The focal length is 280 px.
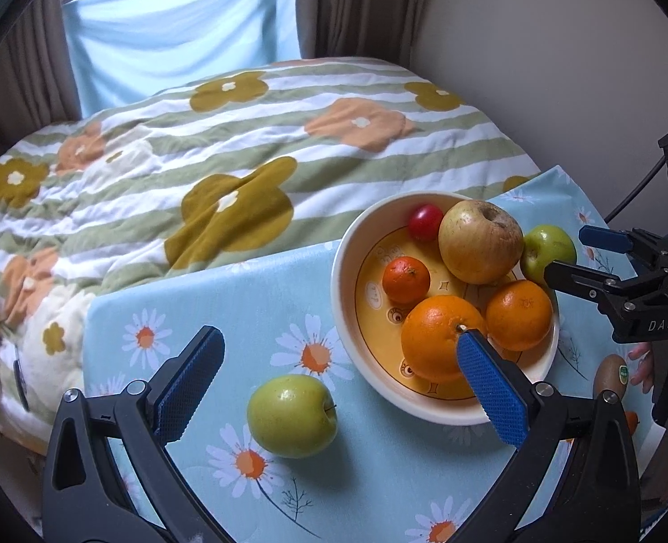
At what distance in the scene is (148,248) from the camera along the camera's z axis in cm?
44.9

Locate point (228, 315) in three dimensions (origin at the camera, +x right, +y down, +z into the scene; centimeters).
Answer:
(-8.4, 3.6, 20.8)

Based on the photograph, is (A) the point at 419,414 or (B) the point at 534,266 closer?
(A) the point at 419,414

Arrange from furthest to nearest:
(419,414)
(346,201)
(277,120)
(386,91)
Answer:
(386,91) → (277,120) → (346,201) → (419,414)

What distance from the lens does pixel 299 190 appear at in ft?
1.649

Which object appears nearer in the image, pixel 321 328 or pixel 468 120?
pixel 321 328

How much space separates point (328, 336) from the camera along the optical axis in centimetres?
20.6

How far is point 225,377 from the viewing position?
0.606 feet

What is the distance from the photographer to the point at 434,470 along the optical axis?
0.155m

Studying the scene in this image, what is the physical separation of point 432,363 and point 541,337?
0.324 feet

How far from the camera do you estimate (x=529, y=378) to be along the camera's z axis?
161 millimetres

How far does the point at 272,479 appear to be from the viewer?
0.149 metres

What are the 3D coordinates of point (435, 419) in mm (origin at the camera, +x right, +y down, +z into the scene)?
(61, 92, 144)

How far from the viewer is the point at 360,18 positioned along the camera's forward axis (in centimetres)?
86.5

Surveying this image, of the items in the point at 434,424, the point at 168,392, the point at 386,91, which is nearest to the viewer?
the point at 168,392

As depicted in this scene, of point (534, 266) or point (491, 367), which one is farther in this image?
point (534, 266)

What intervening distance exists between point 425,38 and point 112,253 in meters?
1.444

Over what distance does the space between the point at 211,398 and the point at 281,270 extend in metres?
0.121

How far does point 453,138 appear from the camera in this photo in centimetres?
63.3

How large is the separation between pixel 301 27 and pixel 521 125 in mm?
1027

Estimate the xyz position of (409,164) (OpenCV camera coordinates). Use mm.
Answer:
(175, -246, 588)

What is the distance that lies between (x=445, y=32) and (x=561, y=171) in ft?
3.161

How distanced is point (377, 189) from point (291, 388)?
1.558 feet
